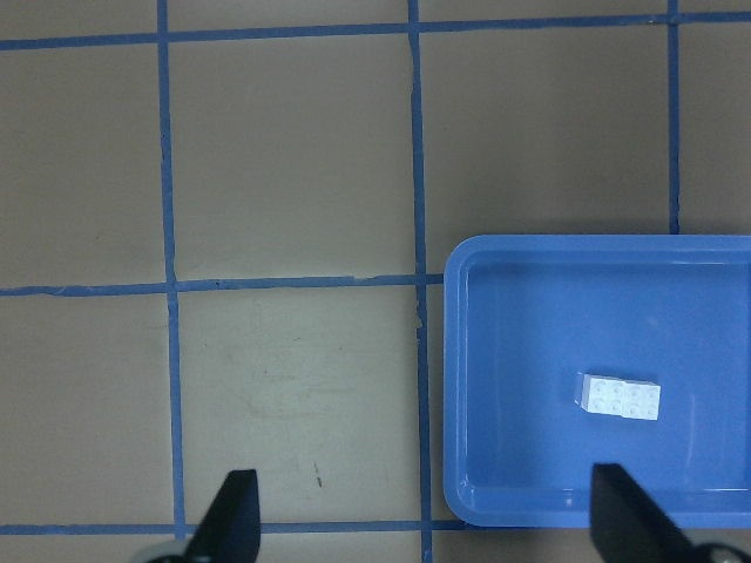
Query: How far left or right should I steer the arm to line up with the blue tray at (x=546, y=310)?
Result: right by 14.5 centimetres
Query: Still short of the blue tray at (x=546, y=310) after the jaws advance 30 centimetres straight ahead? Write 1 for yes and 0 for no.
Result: 1
